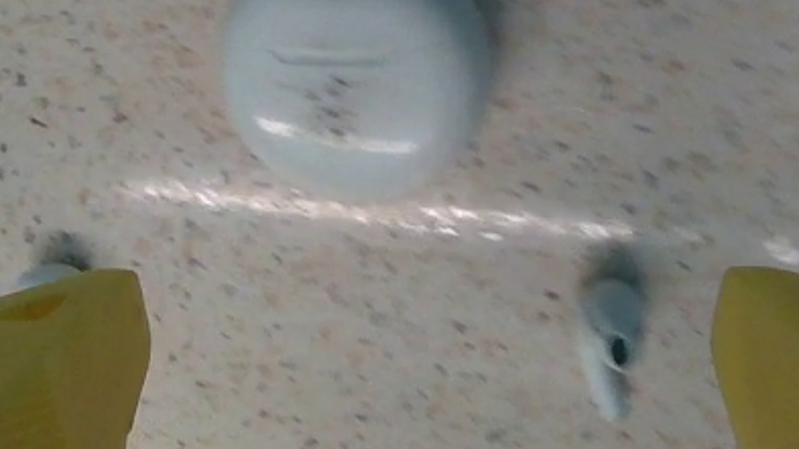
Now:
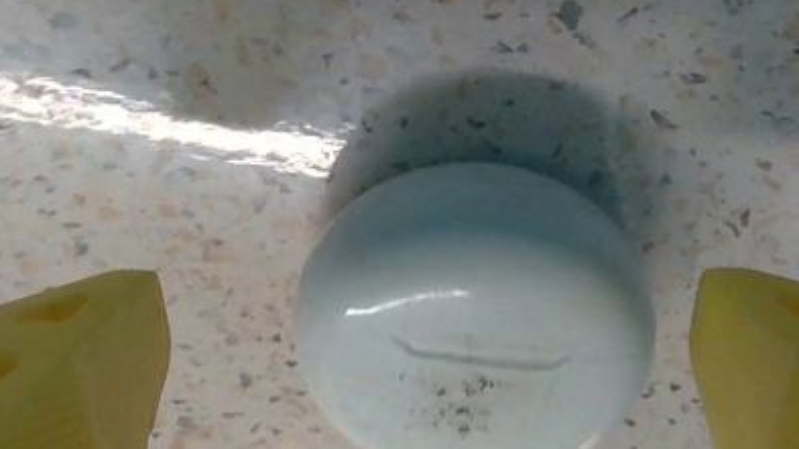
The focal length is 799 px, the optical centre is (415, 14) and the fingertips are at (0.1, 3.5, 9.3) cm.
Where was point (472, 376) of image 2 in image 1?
[330, 78]
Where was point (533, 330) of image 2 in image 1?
[370, 29]
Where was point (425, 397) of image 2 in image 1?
[302, 103]
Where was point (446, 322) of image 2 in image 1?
[302, 28]
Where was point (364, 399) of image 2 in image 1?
[258, 113]
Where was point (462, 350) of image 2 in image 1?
[317, 53]
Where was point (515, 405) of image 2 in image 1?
[369, 102]
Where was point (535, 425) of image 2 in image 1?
[389, 120]
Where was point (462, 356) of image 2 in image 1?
[319, 59]
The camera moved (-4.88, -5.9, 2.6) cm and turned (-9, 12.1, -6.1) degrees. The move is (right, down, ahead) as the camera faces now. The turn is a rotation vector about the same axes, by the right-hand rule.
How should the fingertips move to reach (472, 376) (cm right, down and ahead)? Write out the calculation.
Same point in image 1: (330, 78)
Lens distortion: small
Corrected for the turn = (330, 78) rotated by (9, -12.1, 6.1) degrees = (153, -67)
Shift in y = -67 - 376 = -443 px
Pixels from centre = -67 - 14 = -81 px
Depth = (focal length * move down - pixels from centre * move ahead) / shift = (799 * (-5.9) - (-81) * 2.6) / (-443) = (-4714.1 - (-210.6)) / (-443) = -4503.5 / (-443) = 10.2 cm
Right of the camera = (x - centre x) * depth / focal length = (472 - 415) * 10.2 / 799 = 0.7 cm
Down from the camera = (y - centre y) * depth / focal length = (376 - 14) * 10.2 / 799 = 4.6 cm
From the fingertips = (right, down, depth) - fingertips = (0.7, 4.6, 10.2) - (0.1, 3.5, 9.3) = (0.6, 1.1, 0.9) cm
If I closed now, would that point be between the fingertips? maybe
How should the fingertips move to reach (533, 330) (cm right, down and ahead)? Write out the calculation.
Same point in image 1: (370, 29)
Lens distortion: small
Corrected for the turn = (370, 29) rotated by (9, -12.1, 6.1) degrees = (200, -114)
Shift in y = -114 - 330 = -444 px
Pixels from centre = -114 - 14 = -128 px
Depth = (focal length * move down - pixels from centre * move ahead) / shift = (799 * (-5.9) - (-128) * 2.6) / (-444) = (-4714.1 - (-332.8)) / (-444) = -4381.3 / (-444) = 9.9 cm
Right of the camera = (x - centre x) * depth / focal length = (533 - 415) * 9.9 / 799 = 1.5 cm
Down from the camera = (y - centre y) * depth / focal length = (330 - 14) * 9.9 / 799 = 3.9 cm
From the fingertips = (right, down, depth) - fingertips = (1.5, 3.9, 9.9) - (0.1, 3.5, 9.3) = (1.4, 0.4, 0.6) cm
If I closed now, would that point be between the fingertips? yes
